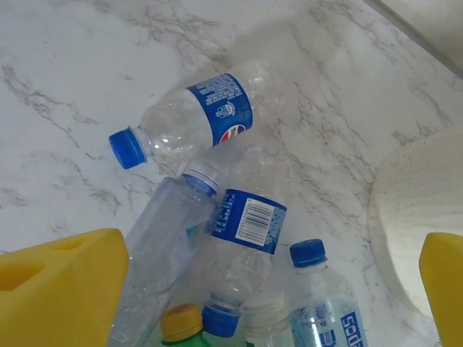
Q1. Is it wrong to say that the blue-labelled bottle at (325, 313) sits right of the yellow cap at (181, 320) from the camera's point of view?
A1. no

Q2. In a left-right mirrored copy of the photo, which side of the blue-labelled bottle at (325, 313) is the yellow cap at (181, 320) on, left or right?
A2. right

